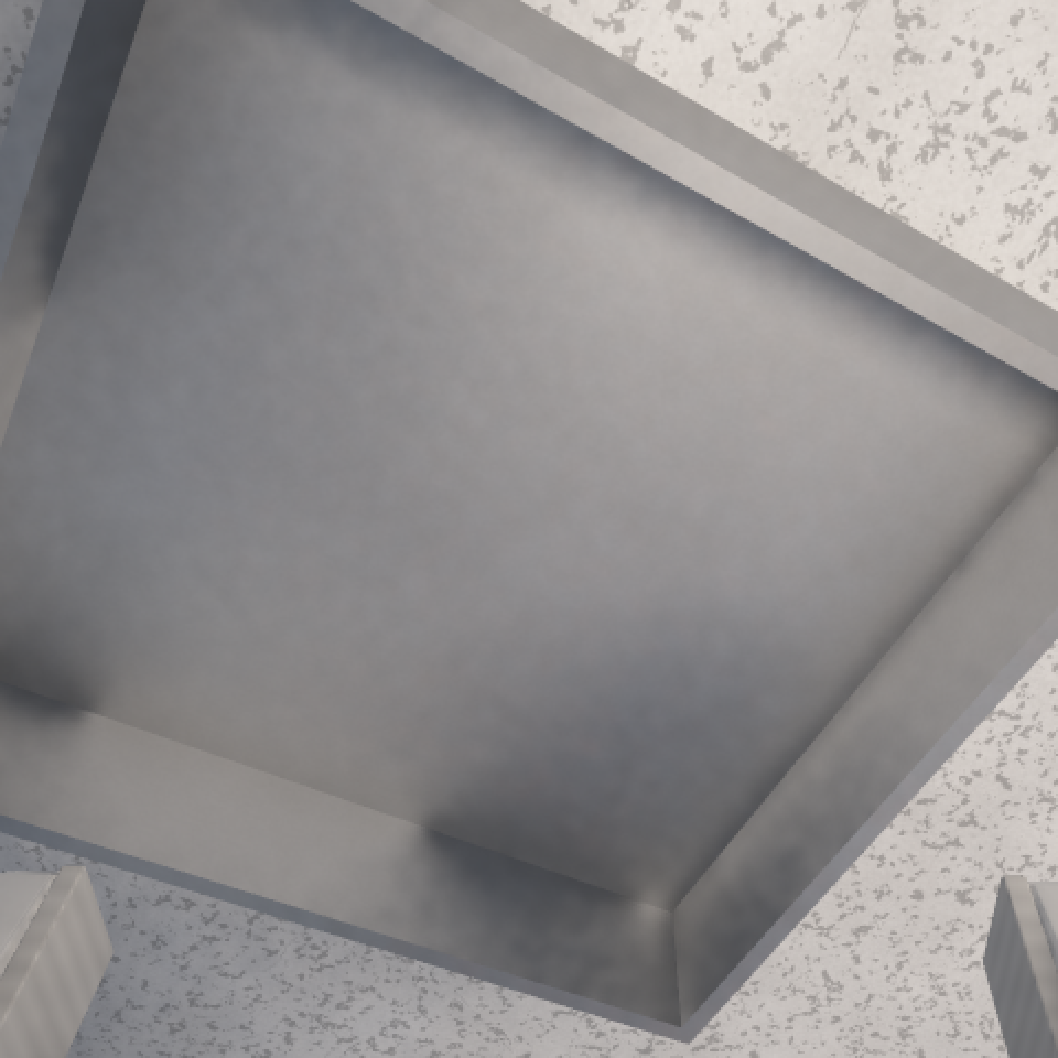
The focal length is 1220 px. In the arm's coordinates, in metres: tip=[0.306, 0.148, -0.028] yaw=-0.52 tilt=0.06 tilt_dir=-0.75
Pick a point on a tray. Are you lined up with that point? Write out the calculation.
Tray: pixel (472, 497)
Going straight down, the gripper lands at: (555, 520)
Gap right in the image: about -0.012 m
Gap up in the image: about 0.005 m
Image right, in the arm's axes = (cos(yaw), sin(yaw)) = (cos(-0.52), sin(-0.52)) = (0.868, -0.497)
Image up, in the arm's axes = (-sin(yaw), cos(yaw)) = (0.497, 0.868)
Move = gap right * image right + gap up * image up = -0.012 * (0.868, -0.497) + 0.005 * (0.497, 0.868) = (-0.008, 0.010) m
Goal = tip + move = (0.306, 0.148) + (-0.008, 0.010) = (0.298, 0.158) m
Distance to move = sqrt((-0.008)^2 + 0.010^2) = 0.013 m
Lined up (within 0.02 m)? 0.013 < 0.02, so yes
